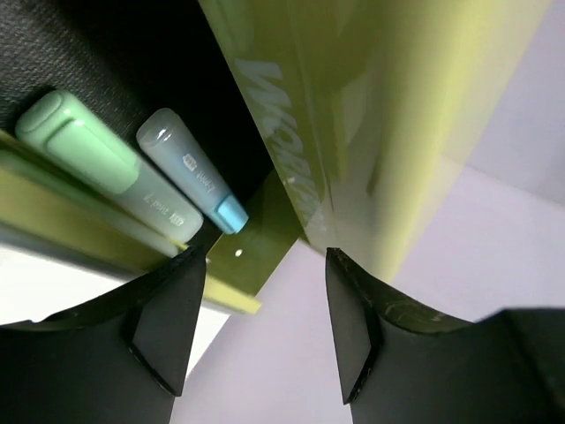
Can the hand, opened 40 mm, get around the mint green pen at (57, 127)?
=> yes
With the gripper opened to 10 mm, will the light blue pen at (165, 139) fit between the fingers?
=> no
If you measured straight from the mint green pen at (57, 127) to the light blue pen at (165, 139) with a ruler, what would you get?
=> around 51 mm
